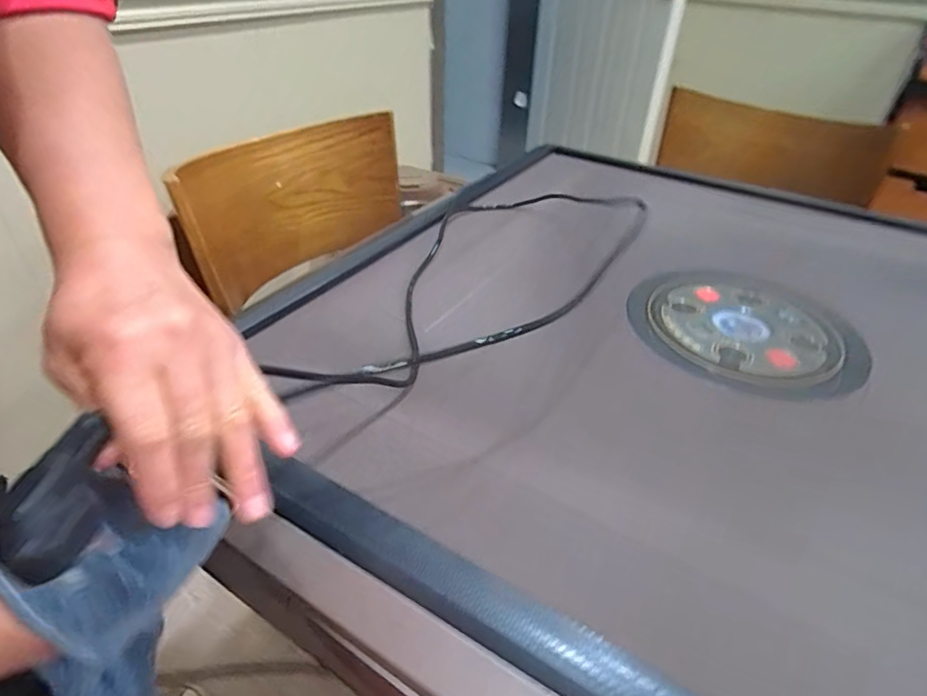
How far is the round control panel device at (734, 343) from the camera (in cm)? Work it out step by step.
Endpoints: (630, 295), (869, 374)
True size: about 26.4 cm
Apparent size = sqrt((869 - 630)^2 + (374 - 295)^2) = 252 px
Focal length: about 550 px
Distance from the camera = focal length * true size / apparent size = 550 * 26.4 / 252 = 57.6 cm
